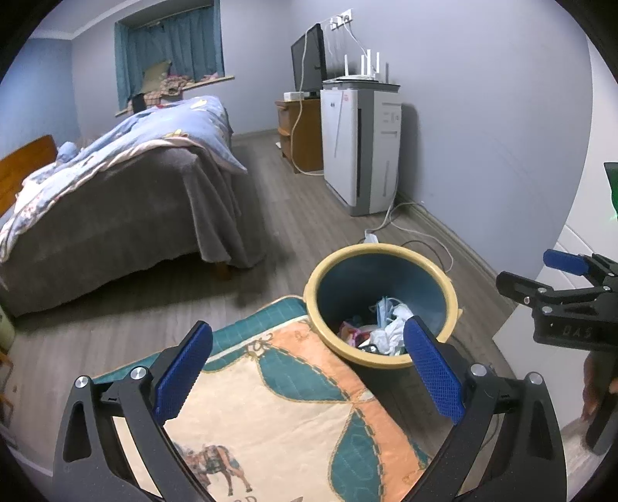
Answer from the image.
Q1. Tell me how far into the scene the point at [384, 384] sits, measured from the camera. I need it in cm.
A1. about 48.3 cm

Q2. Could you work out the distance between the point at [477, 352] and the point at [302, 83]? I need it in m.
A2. about 1.586 m

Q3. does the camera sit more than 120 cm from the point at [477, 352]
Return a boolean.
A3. false

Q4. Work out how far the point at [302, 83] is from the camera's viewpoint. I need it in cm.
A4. about 119.4 cm

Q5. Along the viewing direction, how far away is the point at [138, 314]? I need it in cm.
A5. about 66.5 cm

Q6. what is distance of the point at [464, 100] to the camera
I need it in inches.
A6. about 20.9 in

